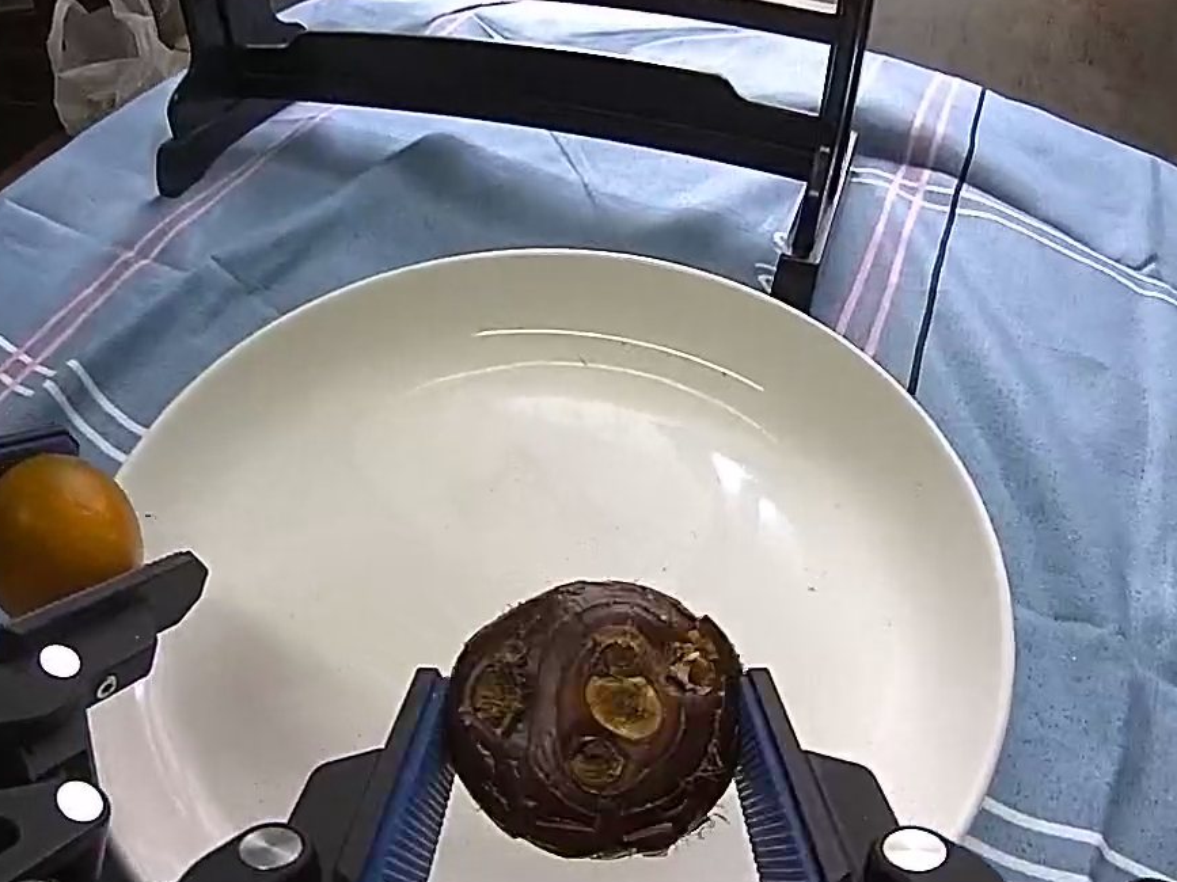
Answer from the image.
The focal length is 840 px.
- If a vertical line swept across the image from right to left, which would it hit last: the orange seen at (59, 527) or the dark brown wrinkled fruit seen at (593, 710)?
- the orange
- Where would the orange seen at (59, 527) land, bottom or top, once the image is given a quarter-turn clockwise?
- top
